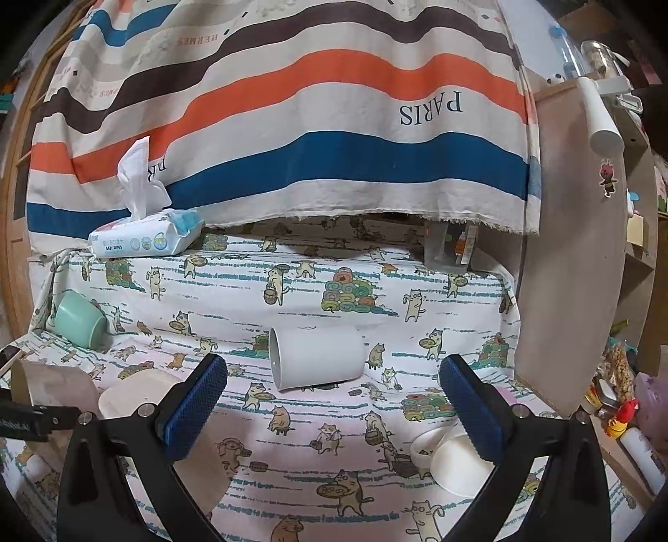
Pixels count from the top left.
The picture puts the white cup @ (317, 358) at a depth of 11.5 inches.
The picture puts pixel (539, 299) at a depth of 12.6 inches.
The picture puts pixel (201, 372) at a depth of 3.6 inches.
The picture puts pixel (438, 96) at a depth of 10.6 inches.
